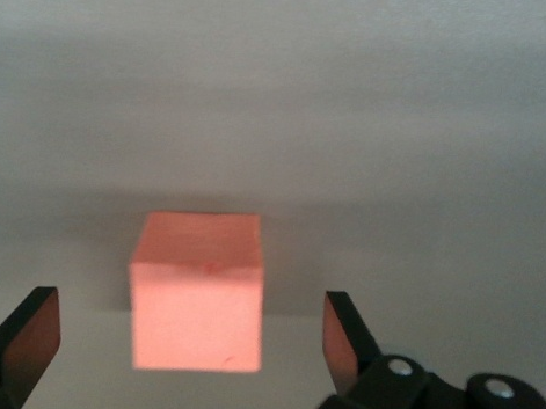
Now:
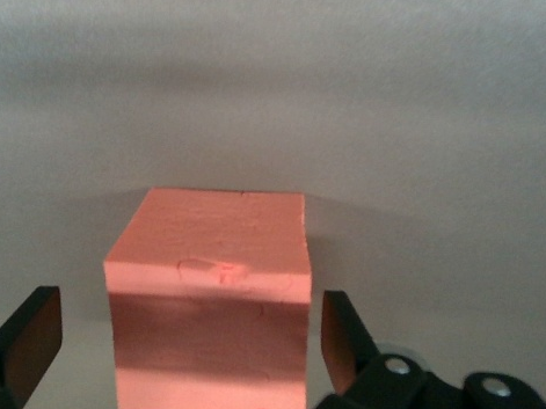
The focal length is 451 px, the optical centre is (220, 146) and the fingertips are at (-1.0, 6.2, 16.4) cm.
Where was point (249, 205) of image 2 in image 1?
[221, 223]
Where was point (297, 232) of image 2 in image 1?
[253, 241]
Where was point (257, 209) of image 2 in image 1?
[227, 226]
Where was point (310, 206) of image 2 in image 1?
[262, 223]
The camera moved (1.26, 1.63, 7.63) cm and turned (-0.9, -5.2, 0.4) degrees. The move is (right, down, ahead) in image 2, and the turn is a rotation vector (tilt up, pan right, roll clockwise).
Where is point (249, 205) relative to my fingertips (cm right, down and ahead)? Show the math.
In image 1: (221, 223)
Lens distortion: small
Without the rotation = (221, 223) rotated by (0.9, 5.2, -0.4) degrees = (263, 216)
Parallax in x = 263 - 249 = 14 px
Pixels from centre = 263 - 220 = 43 px
Depth = (focal length × move right - pixels from centre × move ahead) / parallax = (451 × 1.26 - 43 × 7.63) / 14 = (568.26 - 328.09) / 14 = 240.17 / 14 = 17.2 cm
Right of the camera = (x - centre x) × depth / focal length = (249 - 220) × 17.2 / 451 = 1.1 cm
Down from the camera = (y - centre y) × depth / focal length = (205 - 146) × 17.2 / 451 = 2.3 cm
Offset = (right, down, depth) - fingertips = (1.1, 2.3, 17.2) - (-1.0, 6.2, 16.4) = (2.1, -3.9, 0.8) cm
Between the fingers? no
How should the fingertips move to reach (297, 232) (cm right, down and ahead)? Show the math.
In image 1: (253, 241)
Lens distortion: small
Without the rotation = (253, 241) rotated by (0.9, 5.2, -0.4) degrees = (295, 234)
Parallax in x = 295 - 297 = -2 px, too small to triangulate
Depth by eye ≈ 14.7 cm
Right of the camera = (x - centre x) × depth / focal length = (297 - 220) × 14.7 / 451 = 2.5 cm
Down from the camera = (y - centre y) × depth / focal length = (232 - 146) × 14.7 / 451 = 2.8 cm
Offset = (right, down, depth) - fingertips = (2.5, 2.8, 14.7) - (-1.0, 6.2, 16.4) = (3.5, -3.4, -1.7) cm
Between the fingers? no
